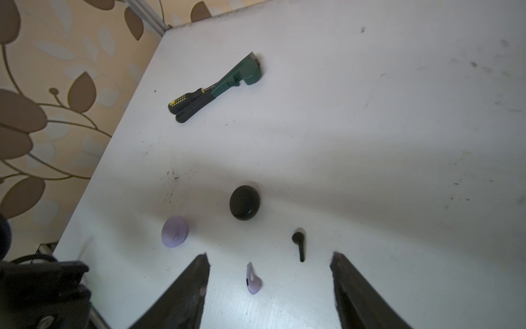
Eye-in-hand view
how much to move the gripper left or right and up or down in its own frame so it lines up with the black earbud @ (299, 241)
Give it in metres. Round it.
0.04 right, 0.10 down
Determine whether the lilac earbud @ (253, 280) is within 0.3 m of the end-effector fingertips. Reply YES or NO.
YES.
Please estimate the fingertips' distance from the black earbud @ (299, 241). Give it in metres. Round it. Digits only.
0.15
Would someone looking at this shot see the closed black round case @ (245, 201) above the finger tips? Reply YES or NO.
YES.
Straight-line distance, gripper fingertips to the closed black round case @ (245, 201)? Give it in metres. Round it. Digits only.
0.18
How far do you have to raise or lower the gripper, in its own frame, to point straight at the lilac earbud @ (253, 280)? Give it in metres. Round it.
0.16 down
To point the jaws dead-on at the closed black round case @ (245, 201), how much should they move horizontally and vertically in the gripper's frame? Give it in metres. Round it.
0.03 left, 0.09 down
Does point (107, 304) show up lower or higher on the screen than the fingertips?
Lower.
